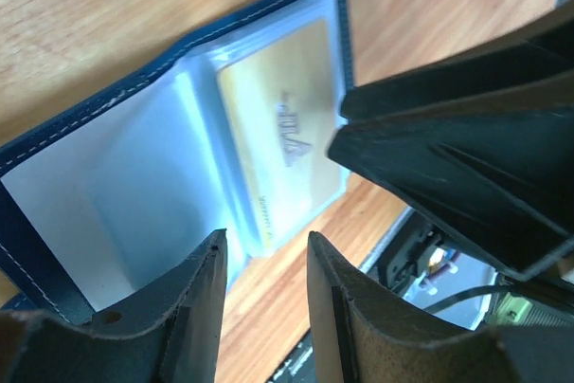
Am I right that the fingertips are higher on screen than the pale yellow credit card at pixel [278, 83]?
No.
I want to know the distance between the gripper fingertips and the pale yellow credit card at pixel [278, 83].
My estimate: 2.2 in.
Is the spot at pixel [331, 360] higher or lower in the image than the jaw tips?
In the image, the spot at pixel [331, 360] appears lower than the jaw tips.
